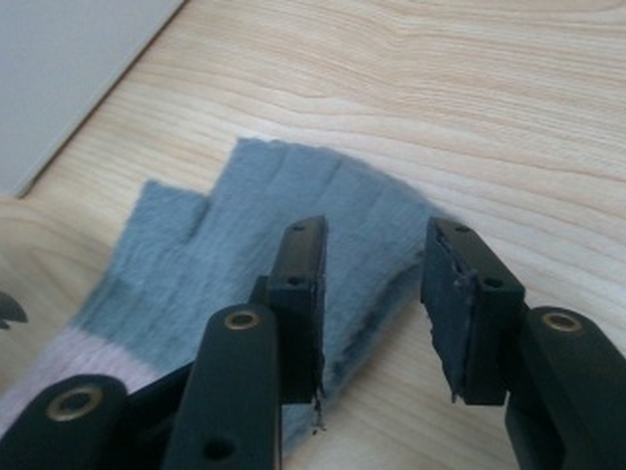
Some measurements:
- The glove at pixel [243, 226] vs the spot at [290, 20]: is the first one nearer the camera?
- yep
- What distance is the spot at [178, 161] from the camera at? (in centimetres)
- 21.4 cm
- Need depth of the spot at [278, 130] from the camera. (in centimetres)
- 20.5 cm
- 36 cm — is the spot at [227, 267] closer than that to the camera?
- yep
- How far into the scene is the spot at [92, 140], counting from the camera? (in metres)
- 0.237 m
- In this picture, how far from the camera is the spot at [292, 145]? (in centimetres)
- 19.1 cm
